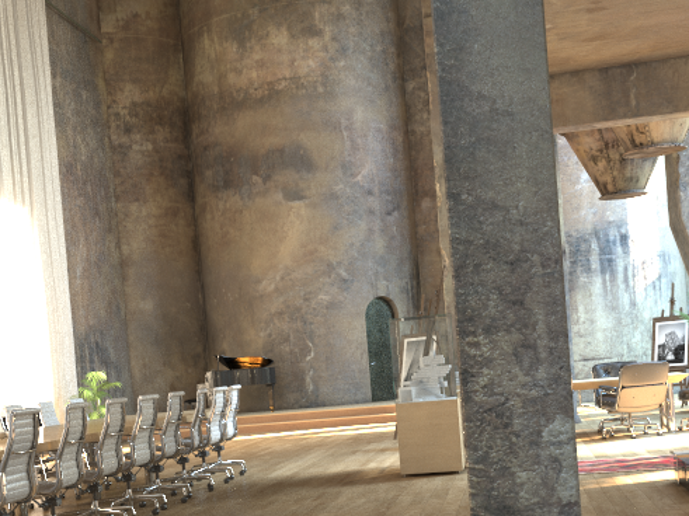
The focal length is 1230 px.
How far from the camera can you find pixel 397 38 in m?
28.7

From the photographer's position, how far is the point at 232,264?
27418 millimetres

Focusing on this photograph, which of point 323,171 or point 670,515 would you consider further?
point 323,171

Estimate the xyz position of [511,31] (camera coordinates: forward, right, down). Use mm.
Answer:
(5280, 666, -903)

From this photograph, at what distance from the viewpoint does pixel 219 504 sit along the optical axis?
10681 millimetres

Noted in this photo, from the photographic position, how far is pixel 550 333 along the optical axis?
16.9ft

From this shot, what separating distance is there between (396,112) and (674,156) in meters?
9.72

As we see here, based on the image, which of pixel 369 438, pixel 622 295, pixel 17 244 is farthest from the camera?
pixel 622 295

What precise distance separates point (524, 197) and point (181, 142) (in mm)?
24269

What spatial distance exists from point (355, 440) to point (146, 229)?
10.9 meters

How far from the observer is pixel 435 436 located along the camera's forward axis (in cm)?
1190

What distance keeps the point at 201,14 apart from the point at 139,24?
148 cm

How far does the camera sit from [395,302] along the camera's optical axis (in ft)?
89.9

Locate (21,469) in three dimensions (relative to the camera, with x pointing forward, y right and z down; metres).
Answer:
(7.76, -2.09, 1.36)

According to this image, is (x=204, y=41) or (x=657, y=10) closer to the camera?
(x=657, y=10)

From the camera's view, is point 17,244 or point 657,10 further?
point 17,244

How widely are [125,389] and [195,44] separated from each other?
311 inches

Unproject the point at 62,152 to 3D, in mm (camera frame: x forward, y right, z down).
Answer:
(24549, -5596, -2101)

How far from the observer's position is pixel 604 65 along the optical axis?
12.8 meters

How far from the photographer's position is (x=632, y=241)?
86.2 feet

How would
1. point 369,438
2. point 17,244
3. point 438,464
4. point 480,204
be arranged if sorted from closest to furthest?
point 480,204
point 438,464
point 369,438
point 17,244

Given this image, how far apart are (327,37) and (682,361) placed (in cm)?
1060

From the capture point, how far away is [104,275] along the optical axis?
26267mm
